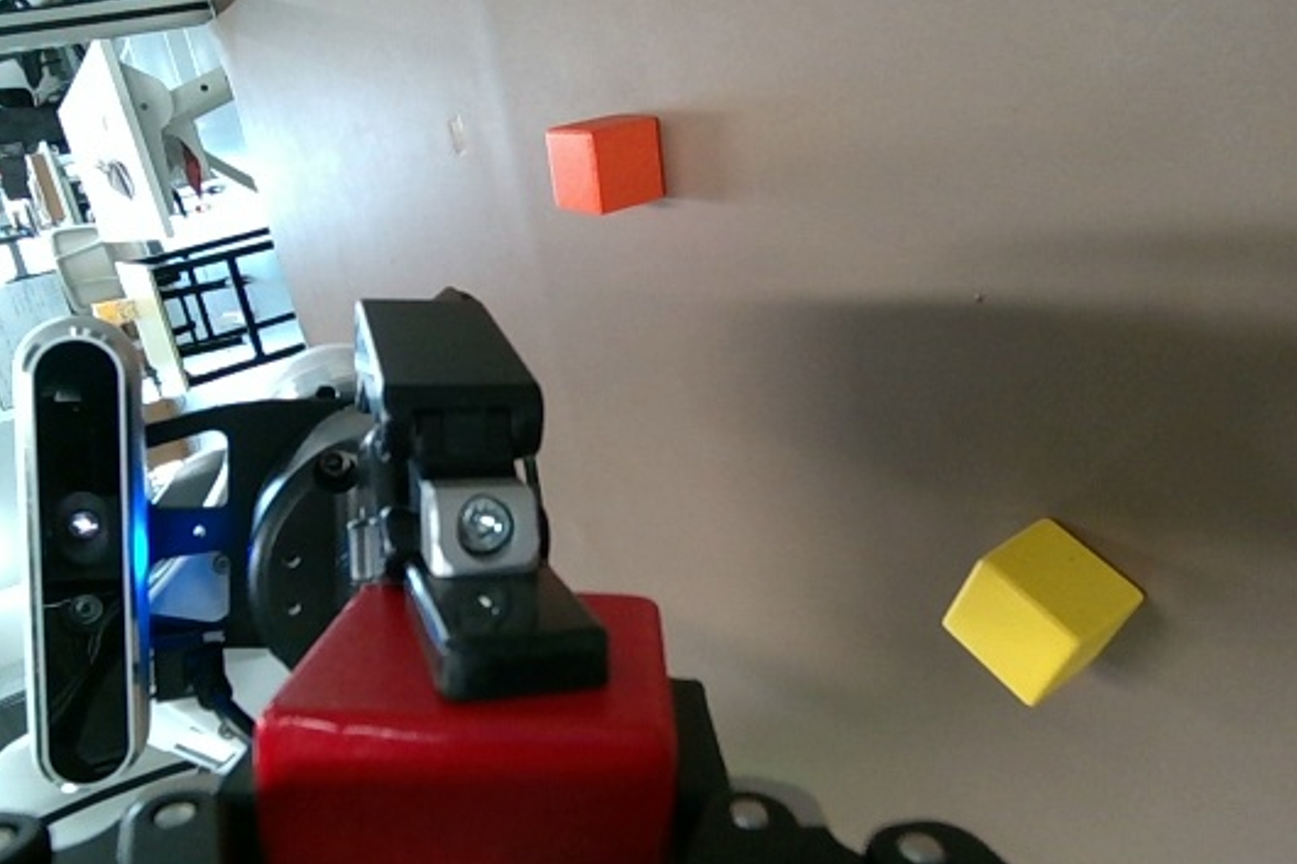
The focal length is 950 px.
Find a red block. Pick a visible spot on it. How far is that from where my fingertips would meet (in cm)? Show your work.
Where the fingertips would meet: pixel (504, 730), depth ≈ 16.4 cm
Red block: pixel (439, 833), depth ≈ 11.6 cm
Forward = object depth − fingertip depth = 11.6 − 16.4 = -4.8 cm
Right of the fingertips ≈ -0.5 cm
Down from the fingertips ≈ -0.4 cm
Distance = √(forward² + right² + down²) = √((-4.8)² + (-0.5)² + (-0.4)²) = 4.8 cm
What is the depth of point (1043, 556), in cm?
39.5
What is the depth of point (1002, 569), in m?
0.390
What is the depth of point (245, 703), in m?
0.256
